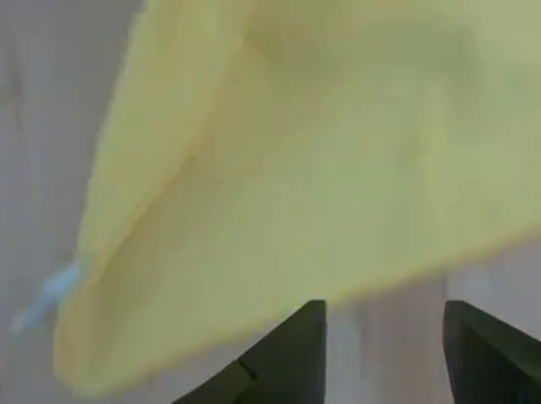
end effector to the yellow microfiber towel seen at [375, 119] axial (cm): 12
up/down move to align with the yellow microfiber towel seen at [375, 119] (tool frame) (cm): up: 3
